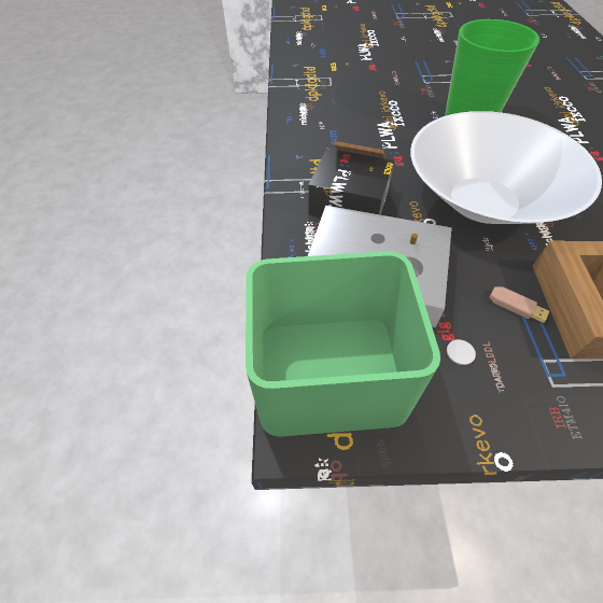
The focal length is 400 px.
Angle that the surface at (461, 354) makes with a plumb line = 90°
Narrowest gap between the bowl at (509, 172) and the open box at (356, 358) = 118 mm
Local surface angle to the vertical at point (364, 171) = 90°
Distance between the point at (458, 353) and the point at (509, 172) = 255 mm
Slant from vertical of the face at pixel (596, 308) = 90°
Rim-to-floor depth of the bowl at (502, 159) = 51 mm
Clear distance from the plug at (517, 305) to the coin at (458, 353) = 54 mm
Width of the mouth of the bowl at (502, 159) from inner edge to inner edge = 179 mm
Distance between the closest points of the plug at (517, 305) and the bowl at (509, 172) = 59 mm
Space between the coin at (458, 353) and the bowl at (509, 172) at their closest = 115 mm
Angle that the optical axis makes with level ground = 54°
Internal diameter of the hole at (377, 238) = 14 mm
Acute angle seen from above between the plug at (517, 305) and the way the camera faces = 54°
